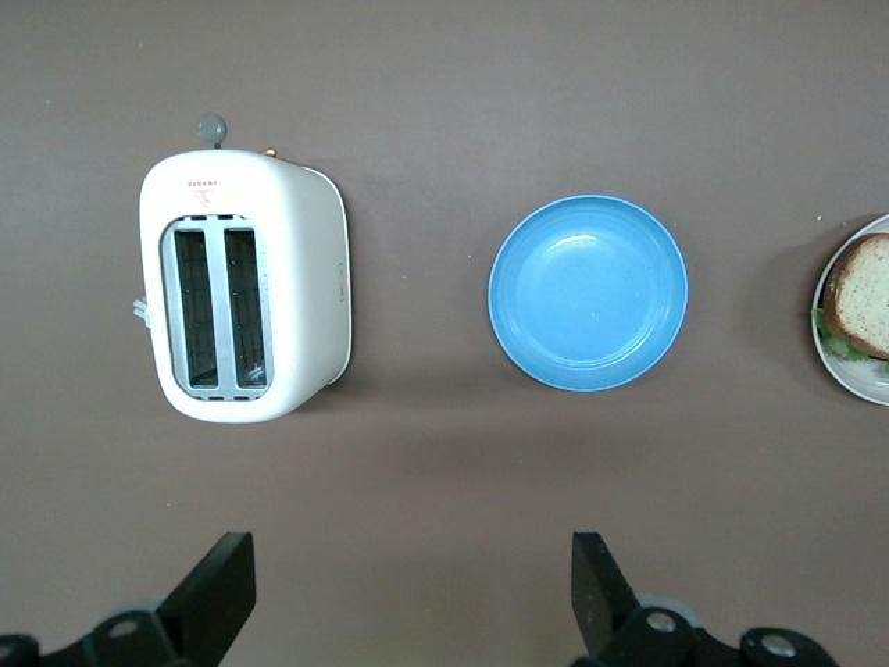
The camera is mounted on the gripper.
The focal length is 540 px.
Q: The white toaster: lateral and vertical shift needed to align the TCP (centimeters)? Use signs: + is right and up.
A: -16.0, +6.2
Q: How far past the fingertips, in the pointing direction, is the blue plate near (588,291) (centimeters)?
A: 40.3
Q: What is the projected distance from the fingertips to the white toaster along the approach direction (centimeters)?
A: 29.0
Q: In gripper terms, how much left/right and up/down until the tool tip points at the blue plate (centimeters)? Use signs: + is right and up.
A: +15.4, +7.7
